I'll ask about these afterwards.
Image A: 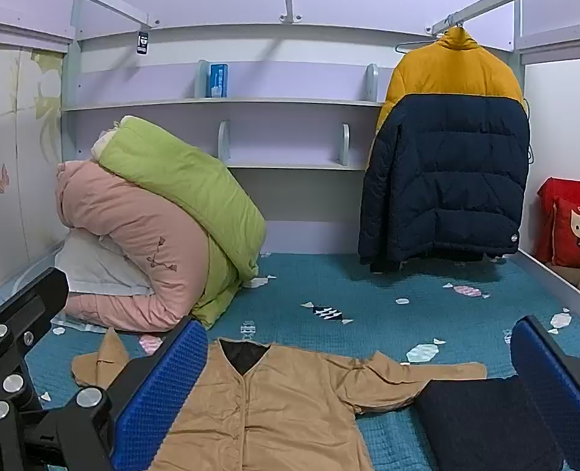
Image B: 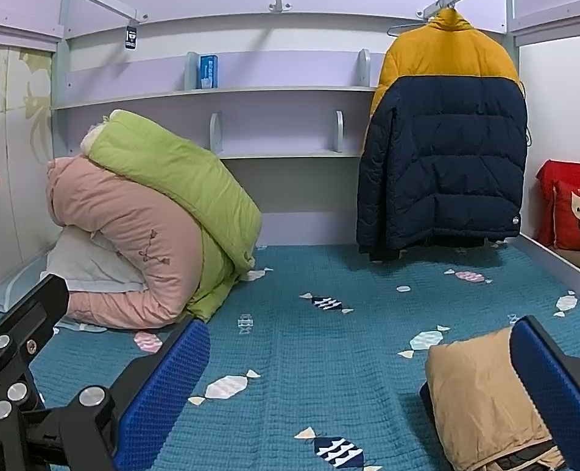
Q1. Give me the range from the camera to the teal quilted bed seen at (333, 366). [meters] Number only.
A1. 0.83

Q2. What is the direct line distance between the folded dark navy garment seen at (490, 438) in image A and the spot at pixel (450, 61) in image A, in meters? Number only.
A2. 1.09

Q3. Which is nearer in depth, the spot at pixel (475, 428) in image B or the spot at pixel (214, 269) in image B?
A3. spot at pixel (475, 428) in image B

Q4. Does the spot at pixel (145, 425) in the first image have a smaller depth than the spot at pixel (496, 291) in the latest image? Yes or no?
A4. Yes.

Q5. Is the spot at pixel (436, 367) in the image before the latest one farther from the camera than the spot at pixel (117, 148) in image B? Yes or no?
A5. No.

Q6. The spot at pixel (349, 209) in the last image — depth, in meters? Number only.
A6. 1.52

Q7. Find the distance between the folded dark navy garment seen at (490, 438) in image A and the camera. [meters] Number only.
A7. 0.54

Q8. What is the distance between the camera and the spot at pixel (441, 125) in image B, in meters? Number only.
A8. 1.08

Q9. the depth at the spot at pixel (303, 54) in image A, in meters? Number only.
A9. 1.35

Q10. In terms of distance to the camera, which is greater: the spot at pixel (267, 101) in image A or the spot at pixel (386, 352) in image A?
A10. spot at pixel (267, 101) in image A

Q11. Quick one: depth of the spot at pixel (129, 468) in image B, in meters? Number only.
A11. 0.07

